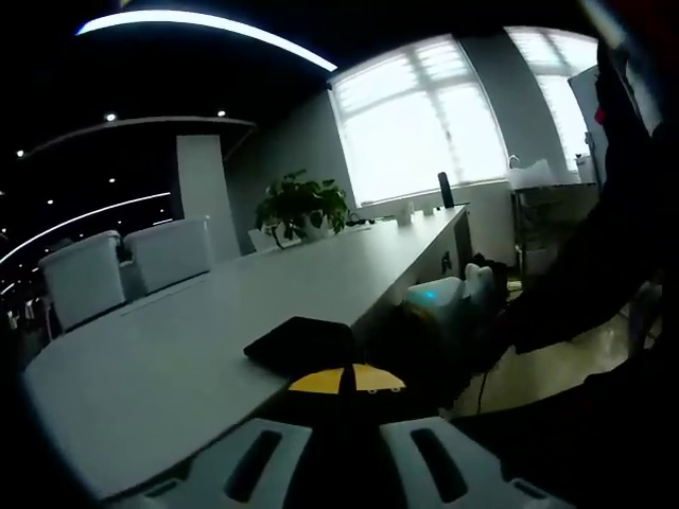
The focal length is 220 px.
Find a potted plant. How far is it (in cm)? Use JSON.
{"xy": [298, 206], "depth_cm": 90.3}
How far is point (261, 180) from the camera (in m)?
3.27
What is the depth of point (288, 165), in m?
2.93
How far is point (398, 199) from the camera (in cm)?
222.7
